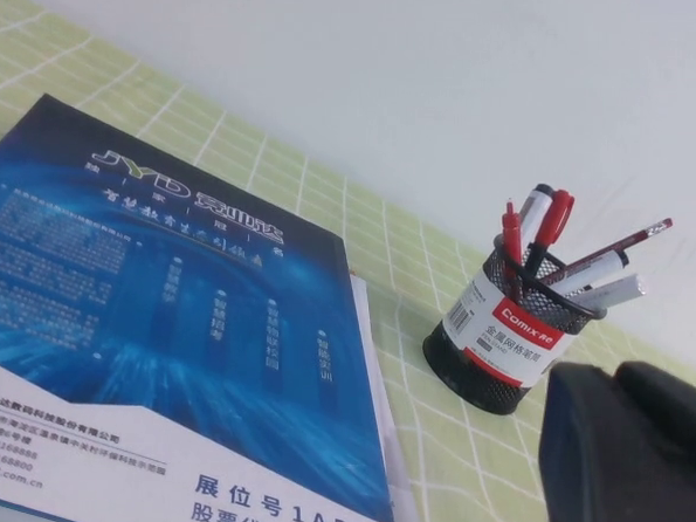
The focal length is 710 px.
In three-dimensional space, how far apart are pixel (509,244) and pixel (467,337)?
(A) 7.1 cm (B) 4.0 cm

A

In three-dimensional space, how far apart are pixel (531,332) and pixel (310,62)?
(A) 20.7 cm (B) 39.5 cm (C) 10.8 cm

B

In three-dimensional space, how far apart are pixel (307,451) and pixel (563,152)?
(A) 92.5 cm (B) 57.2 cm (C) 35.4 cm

B

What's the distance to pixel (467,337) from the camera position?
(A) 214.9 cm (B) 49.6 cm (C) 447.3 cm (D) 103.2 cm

B

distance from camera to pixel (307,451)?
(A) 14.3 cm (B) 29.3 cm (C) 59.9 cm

B

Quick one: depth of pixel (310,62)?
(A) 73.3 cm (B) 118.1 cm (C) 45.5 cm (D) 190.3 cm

A

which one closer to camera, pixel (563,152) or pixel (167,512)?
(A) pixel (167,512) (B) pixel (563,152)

A

